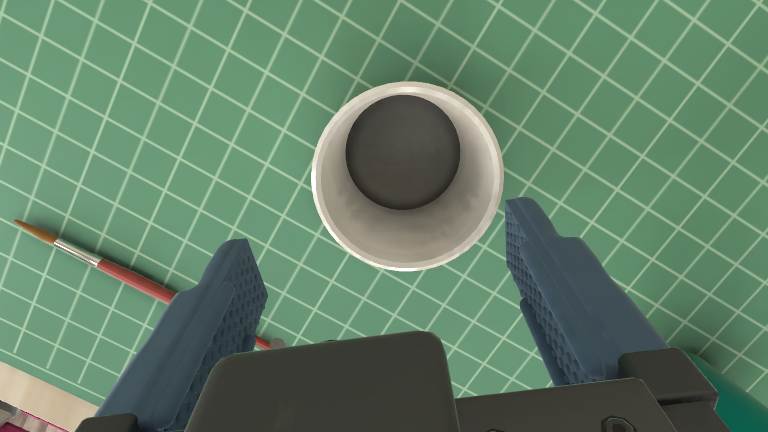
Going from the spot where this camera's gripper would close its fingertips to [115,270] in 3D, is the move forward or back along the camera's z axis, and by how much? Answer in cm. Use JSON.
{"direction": "forward", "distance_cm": 12.5}

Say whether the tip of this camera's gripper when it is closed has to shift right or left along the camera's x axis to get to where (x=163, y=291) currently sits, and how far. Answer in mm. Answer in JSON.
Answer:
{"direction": "left", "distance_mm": 151}

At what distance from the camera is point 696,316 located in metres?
0.290

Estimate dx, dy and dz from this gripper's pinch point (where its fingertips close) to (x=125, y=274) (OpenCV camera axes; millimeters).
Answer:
(-174, 27, 126)

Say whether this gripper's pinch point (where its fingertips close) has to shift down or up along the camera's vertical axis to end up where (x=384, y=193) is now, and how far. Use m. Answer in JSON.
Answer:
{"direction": "up", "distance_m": 0.027}

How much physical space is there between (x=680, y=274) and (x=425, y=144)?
0.196 meters

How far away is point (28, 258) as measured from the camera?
0.953 ft

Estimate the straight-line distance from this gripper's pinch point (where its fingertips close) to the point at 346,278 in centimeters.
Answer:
13.7

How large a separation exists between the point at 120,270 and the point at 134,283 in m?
0.013

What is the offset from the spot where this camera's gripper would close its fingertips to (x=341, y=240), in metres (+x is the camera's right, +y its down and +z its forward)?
(-0.017, -0.002, 0.022)

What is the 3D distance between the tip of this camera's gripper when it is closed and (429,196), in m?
0.117

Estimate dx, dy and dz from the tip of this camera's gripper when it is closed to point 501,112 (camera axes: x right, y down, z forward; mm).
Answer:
(74, -77, 99)

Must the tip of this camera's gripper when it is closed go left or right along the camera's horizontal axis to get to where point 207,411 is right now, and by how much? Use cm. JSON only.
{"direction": "left", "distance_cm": 1.9}

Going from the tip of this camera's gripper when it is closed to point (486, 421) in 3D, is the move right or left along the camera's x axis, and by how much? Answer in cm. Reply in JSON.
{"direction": "right", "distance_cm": 1.8}

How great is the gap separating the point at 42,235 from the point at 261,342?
0.160 meters

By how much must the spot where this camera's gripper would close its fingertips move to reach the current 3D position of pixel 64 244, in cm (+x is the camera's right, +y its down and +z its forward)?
(-21.2, 0.6, 12.1)

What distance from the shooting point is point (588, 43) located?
24.5 centimetres

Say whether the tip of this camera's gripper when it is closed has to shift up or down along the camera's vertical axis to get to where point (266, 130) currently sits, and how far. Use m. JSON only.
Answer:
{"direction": "up", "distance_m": 0.067}

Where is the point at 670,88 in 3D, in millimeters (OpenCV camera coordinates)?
(172, -77, 250)

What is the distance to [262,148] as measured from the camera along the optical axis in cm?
26.6
